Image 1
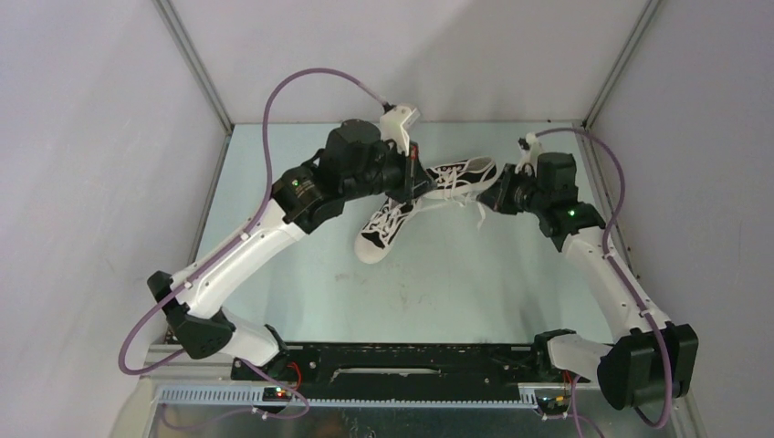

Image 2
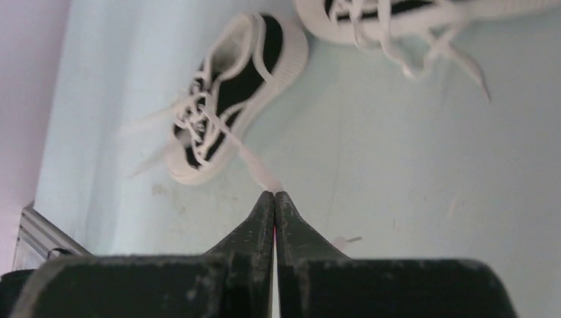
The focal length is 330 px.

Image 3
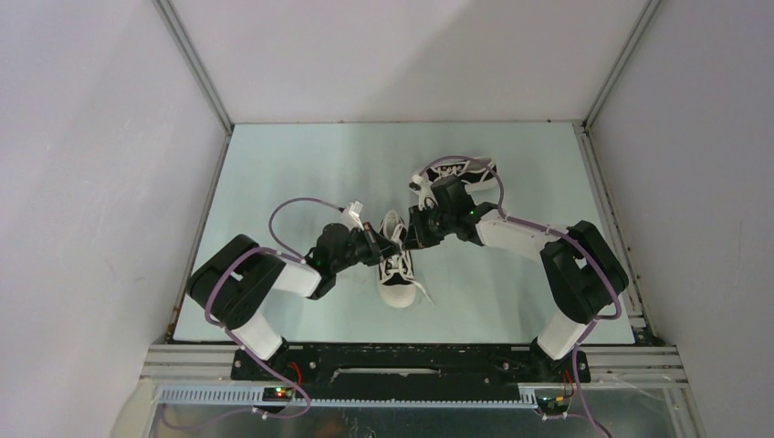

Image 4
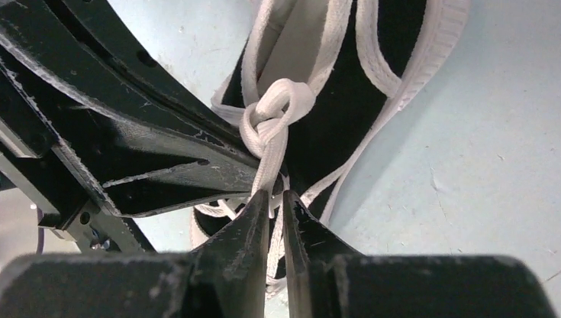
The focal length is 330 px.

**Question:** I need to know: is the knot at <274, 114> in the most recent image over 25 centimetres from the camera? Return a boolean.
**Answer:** false

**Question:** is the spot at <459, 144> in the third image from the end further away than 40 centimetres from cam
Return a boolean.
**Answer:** false

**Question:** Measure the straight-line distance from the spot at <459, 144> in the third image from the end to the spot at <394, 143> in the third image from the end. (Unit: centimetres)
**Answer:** My estimate is 5.5 centimetres.

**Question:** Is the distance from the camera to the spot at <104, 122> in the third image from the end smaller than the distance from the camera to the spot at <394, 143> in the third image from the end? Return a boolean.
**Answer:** false

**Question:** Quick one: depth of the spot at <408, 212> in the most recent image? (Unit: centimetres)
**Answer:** 18.6 centimetres, roughly.

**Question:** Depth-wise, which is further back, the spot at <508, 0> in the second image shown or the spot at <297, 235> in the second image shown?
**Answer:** The spot at <508, 0> in the second image shown is further.

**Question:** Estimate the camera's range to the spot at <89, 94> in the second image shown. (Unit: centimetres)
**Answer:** It's about 62.2 centimetres away.

